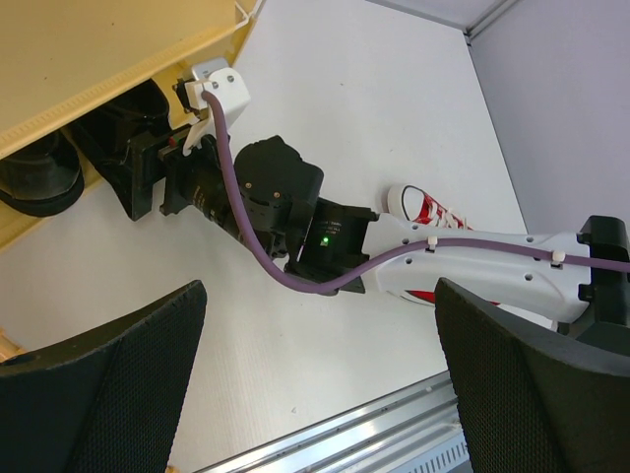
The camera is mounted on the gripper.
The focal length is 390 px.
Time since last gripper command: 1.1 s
Find the depth of the black loafers seen at (39, 177). Tell me briefly. Depth: 33.3 centimetres.
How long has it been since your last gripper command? 1.1 s
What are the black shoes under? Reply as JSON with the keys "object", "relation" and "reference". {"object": "black shoes", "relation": "under", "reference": "yellow shelf"}
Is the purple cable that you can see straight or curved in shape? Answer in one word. Curved
Is the point at (36, 221) nearer to the point the photo was taken from than the flat yellow shelf seen at (118, 69)? no
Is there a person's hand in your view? No, there is no person's hand in view.
In terms of distance to the camera, which is greater: the point at (566, 191) or the point at (191, 297)? Tell me briefly. Looks like the point at (566, 191).
How do the point at (289, 319) and the point at (486, 358) compare, which is closer to the camera? Tell me briefly. The point at (486, 358) is closer.
